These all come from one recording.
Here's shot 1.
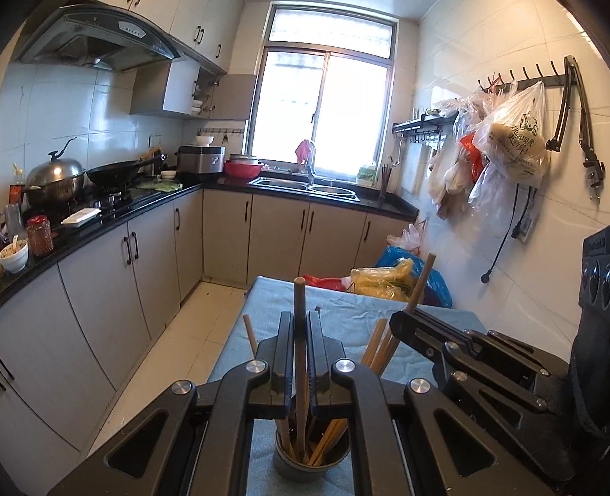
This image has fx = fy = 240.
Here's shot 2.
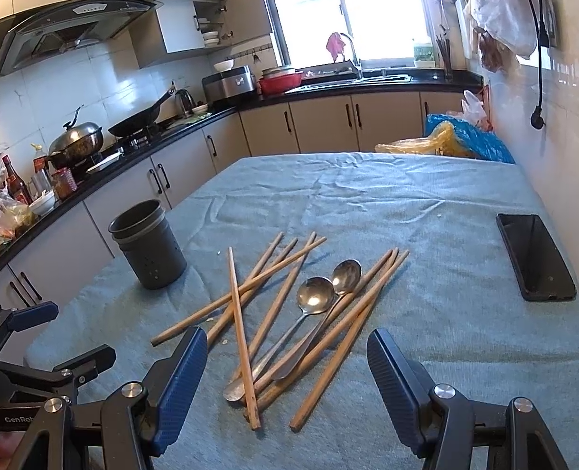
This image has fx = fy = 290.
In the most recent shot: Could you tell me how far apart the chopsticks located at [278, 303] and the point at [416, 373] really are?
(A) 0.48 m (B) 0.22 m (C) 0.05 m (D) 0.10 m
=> (B)
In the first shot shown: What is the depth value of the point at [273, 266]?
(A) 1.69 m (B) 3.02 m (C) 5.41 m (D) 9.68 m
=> (A)
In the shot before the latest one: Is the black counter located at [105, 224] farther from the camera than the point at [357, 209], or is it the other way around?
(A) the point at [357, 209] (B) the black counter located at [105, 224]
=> (A)
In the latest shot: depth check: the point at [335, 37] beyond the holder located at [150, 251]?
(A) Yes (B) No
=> (A)
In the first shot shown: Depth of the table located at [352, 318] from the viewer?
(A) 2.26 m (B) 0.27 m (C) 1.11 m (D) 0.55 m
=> (D)
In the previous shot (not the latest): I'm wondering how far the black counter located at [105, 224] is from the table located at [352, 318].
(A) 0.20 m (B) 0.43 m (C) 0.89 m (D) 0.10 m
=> (C)
